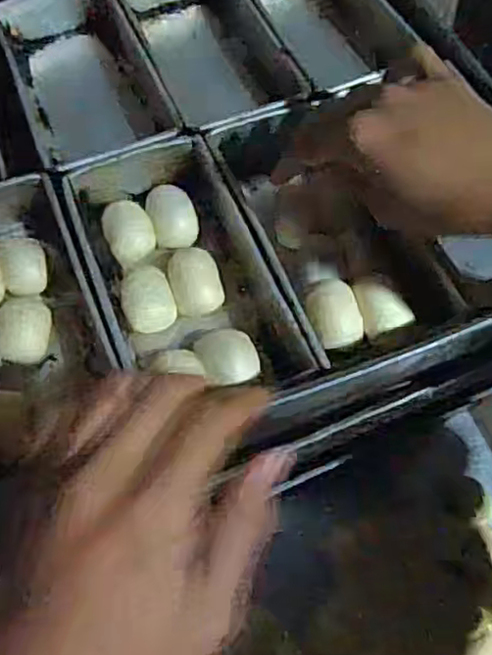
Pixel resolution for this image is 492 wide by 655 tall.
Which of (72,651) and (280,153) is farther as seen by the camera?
(280,153)

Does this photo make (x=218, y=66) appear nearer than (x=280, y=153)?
No

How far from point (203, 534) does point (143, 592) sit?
0.028 m

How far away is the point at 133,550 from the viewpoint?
0.808 ft

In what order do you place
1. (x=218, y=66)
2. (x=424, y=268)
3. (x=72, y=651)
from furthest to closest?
(x=218, y=66)
(x=424, y=268)
(x=72, y=651)

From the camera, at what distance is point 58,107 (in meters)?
0.533

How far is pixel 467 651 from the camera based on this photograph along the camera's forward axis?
0.560m

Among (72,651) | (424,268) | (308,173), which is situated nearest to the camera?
(72,651)

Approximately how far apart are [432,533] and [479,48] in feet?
5.027

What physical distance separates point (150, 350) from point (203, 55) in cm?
28.7

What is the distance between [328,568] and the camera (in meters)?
0.572

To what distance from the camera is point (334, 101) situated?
18.48 inches

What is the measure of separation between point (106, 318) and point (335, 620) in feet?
1.062

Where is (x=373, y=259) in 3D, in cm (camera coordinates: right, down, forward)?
(8.3, -4.6, 43.3)

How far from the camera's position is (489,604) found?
1.876 feet

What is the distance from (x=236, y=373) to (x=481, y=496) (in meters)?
0.309

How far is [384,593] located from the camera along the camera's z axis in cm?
57.0

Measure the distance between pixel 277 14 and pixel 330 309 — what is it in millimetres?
315

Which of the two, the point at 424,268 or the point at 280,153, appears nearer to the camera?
the point at 424,268

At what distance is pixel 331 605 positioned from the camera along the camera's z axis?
562 millimetres

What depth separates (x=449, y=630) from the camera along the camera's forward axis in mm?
564

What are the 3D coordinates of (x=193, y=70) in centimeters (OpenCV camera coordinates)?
(-4.6, -22.5, 55.2)

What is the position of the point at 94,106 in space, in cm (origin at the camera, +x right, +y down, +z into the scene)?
(-12.8, -18.8, 53.8)
